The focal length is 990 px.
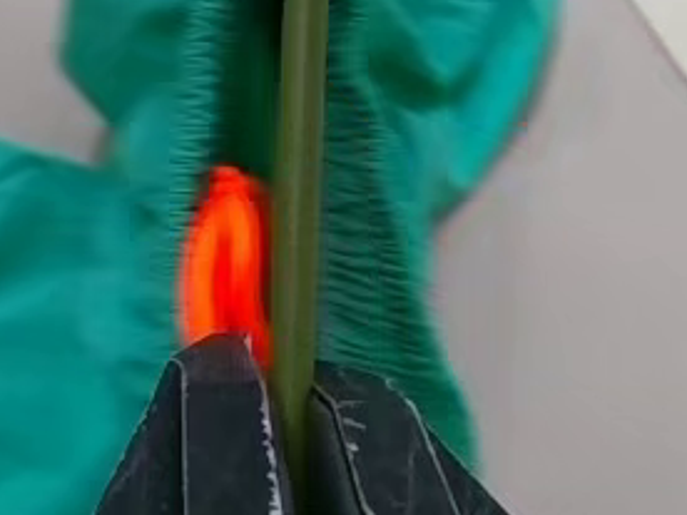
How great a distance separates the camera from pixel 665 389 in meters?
0.329

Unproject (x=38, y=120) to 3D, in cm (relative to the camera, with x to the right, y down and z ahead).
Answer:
(-11.1, -5.1, 35.0)

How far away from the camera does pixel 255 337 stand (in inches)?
3.85

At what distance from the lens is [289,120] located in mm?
96

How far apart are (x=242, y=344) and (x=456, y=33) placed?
31.1 cm

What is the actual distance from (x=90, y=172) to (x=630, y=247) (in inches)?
7.39

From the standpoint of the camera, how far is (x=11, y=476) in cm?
26.8

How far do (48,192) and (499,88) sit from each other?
0.556 feet

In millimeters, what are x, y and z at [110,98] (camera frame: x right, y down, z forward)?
(-68, -47, 283)

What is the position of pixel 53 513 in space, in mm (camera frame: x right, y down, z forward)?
(-81, 72, 264)

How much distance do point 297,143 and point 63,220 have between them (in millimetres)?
233

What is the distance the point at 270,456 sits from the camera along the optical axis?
7.1 cm

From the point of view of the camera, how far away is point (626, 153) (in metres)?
0.384

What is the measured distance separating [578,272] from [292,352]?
0.909 feet

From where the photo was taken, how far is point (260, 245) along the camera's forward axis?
4.20 inches

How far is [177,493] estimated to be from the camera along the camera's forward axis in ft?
0.224

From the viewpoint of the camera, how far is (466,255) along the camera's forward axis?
0.346 meters

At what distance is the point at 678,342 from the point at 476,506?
28.7cm
